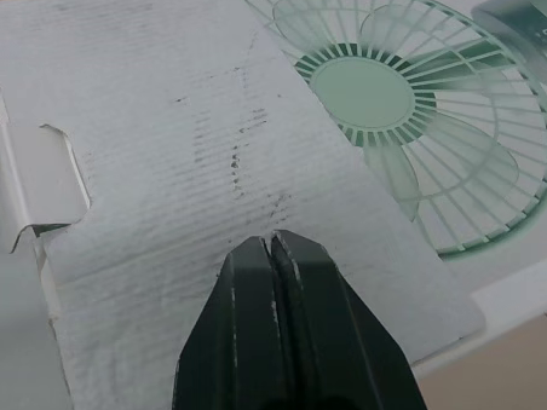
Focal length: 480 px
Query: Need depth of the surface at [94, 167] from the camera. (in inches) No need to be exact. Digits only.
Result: 4
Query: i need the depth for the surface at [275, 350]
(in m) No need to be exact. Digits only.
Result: 0.07
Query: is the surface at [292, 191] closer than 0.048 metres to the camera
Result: no
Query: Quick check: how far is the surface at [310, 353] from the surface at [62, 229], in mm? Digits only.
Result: 62
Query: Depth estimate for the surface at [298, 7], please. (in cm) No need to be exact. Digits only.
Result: 15
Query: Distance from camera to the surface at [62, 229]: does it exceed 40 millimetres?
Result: yes
